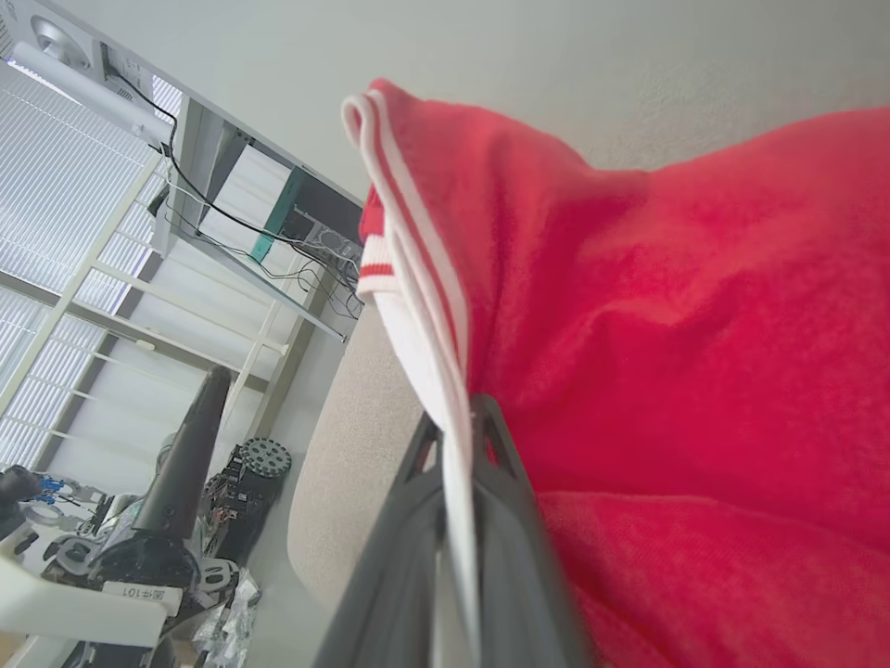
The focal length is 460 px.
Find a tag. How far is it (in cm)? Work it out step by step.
Location: (165, 595)
Endpoints: (117, 581), (179, 604)
Size in pixels = sqrt((179 - 117)^2 + (604 - 581)^2) = 66 px
Physical size: about 2.7 cm
Distance = focal length * physical size / size in pixels = 460 * 2.7 / 66 = 18.8 cm
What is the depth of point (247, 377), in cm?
207.5
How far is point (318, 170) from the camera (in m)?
0.873
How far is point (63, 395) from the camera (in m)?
1.762
